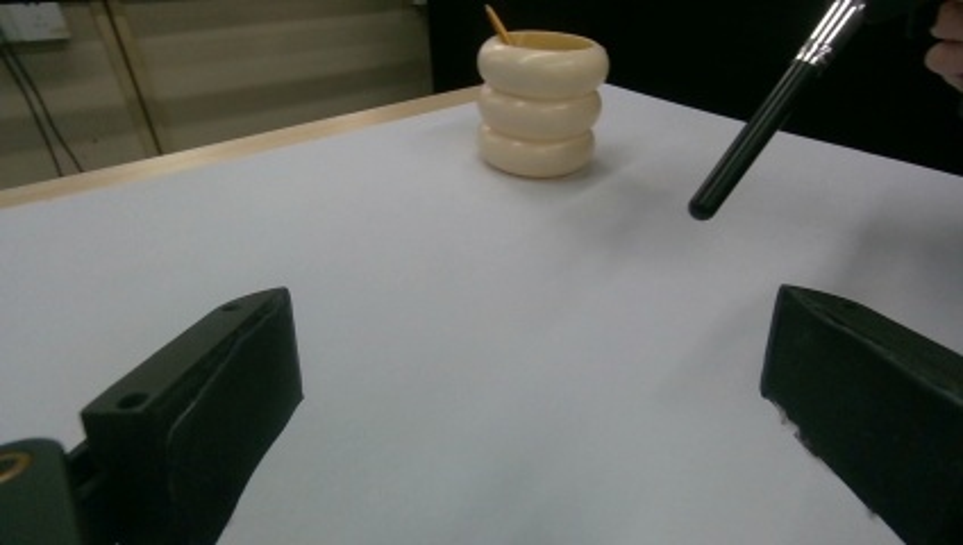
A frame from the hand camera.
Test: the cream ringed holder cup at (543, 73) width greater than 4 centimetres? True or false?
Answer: true
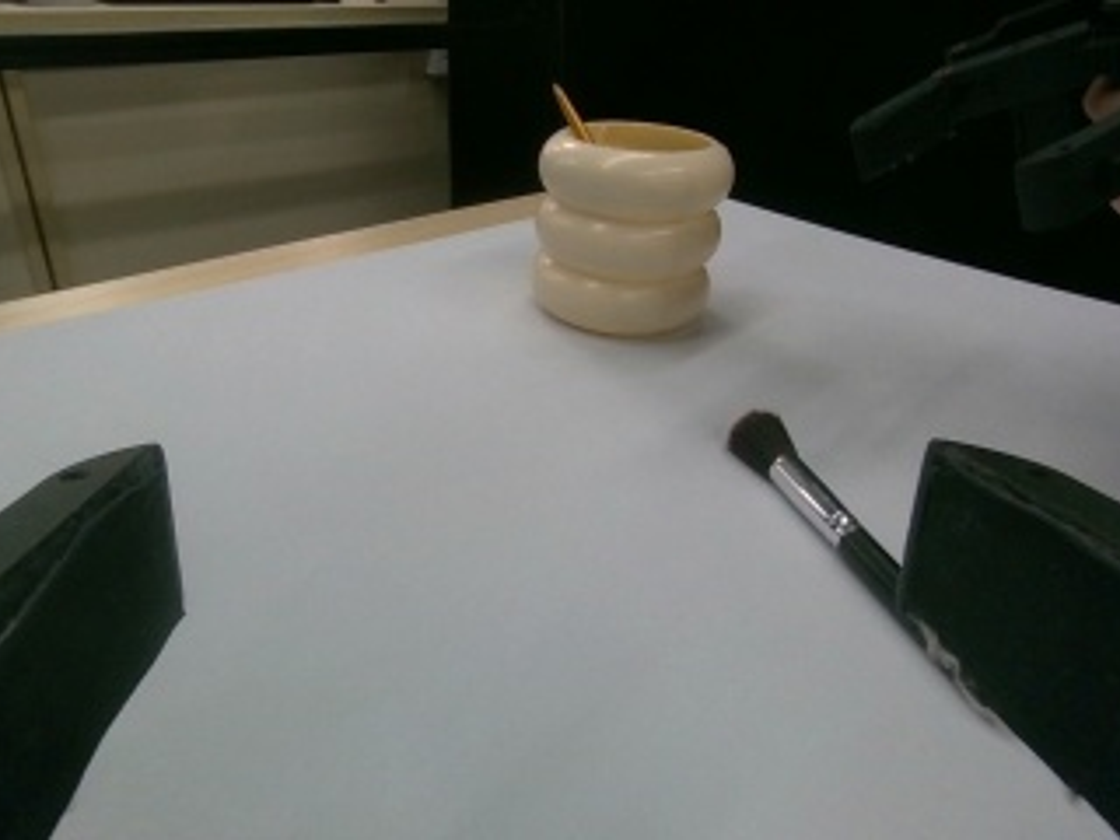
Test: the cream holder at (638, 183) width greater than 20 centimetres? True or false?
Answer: false
